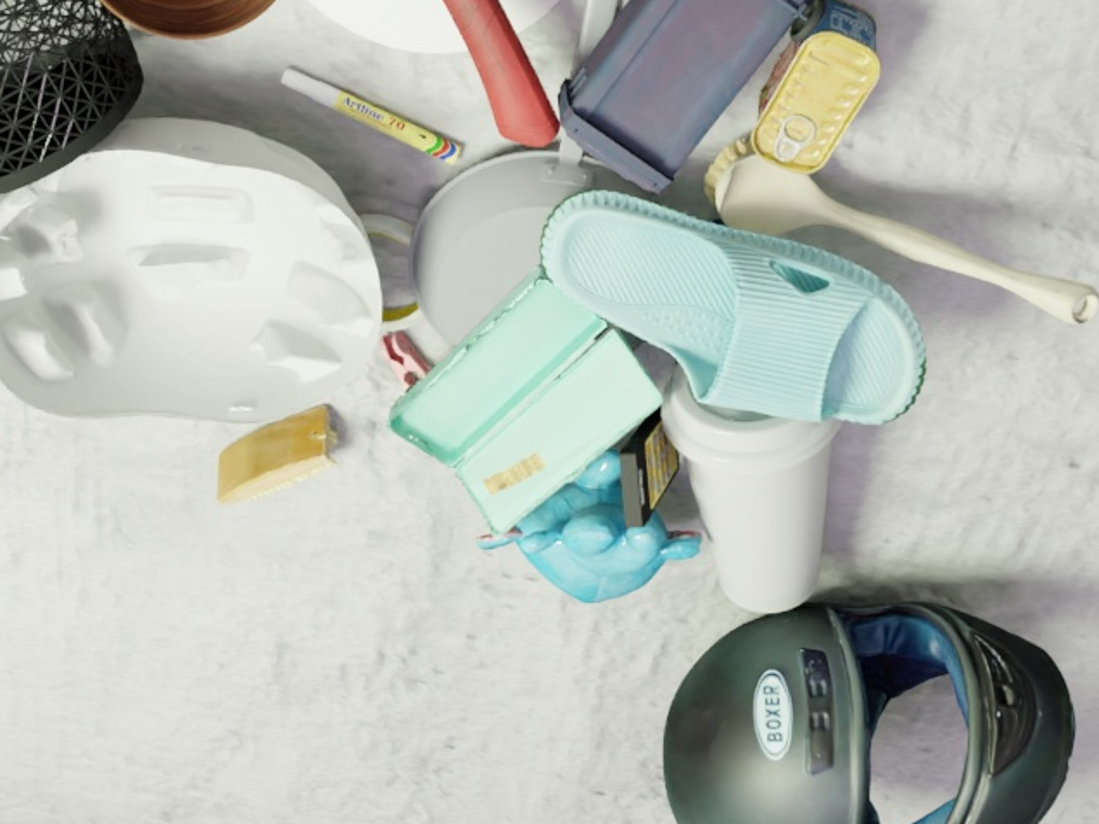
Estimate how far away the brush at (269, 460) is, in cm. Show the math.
Edge pixels: (217, 479), (336, 432)
Real span across the view ≈ 10.6 cm
Apparent span = √((336 - 217)² + (479 - 432)²) = 128 px
Focal length ≈ 1590 px
Distance from the camera = focal length × real span / apparent span = 1590 × 10.6 / 128 = 131.7 cm
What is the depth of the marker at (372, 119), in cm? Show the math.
Edge pixels: (282, 74), (461, 156)
Real span across the view ≈ 13.9 cm
Apparent span = √((461 - 282)² + (156 - 74)²) = 197 px
Distance from the camera = focal length × real span / apparent span = 1590 × 13.9 / 197 = 112.2 cm
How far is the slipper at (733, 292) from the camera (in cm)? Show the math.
Edge pixels: (541, 263), (923, 373)
Real span across the view ≈ 26.4 cm
Apparent span = √((923 - 541)² + (373 - 263)²) = 398 px
Distance from the camera = focal length × real span / apparent span = 1590 × 26.4 / 398 = 105.5 cm
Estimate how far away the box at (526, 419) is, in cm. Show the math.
Edge pixels: (456, 475), (617, 330)
Real span across the view ≈ 16.0 cm
Apparent span = √((617 - 456)² + (475 - 330)²) = 217 px
Distance from the camera = focal length × real span / apparent span = 1590 × 16.0 / 217 = 117.2 cm
